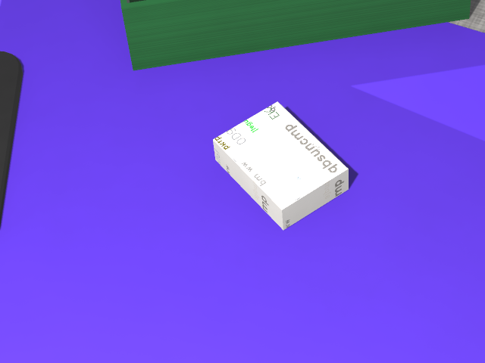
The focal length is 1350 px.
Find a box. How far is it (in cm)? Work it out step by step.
Location: (281, 165)
Edge pixels: (241, 122), (322, 206)
Size in the image = sqrt((322 - 241)^2 + (206 - 122)^2) = 117 px
Actual size: about 9.7 cm
Distance from the camera = focal length * actual size / size in the image = 1350 * 9.7 / 117 = 111.9 cm
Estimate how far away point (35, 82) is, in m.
1.177
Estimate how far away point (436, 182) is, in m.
1.076
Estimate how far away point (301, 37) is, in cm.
117.6
